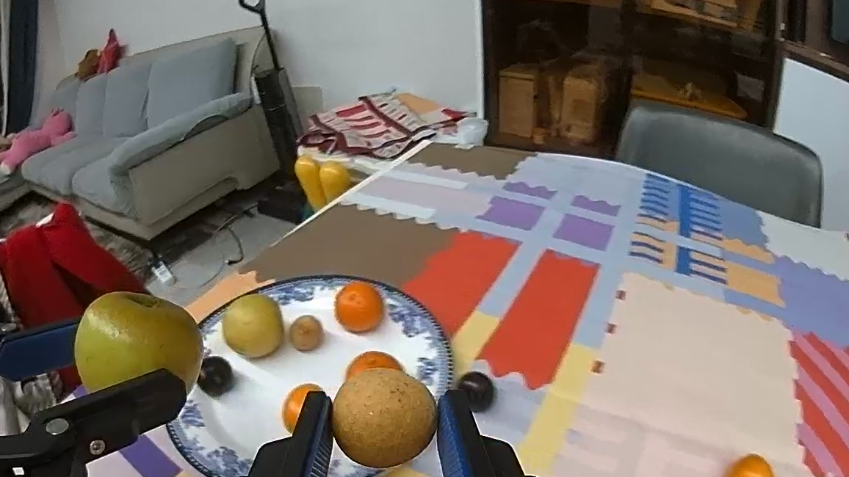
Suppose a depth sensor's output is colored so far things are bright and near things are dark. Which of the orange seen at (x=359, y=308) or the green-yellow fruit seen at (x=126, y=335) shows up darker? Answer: the green-yellow fruit
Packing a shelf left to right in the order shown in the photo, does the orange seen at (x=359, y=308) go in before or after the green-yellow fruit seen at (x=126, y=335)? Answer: after
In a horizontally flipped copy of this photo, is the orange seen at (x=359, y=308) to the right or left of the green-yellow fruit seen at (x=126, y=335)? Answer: left
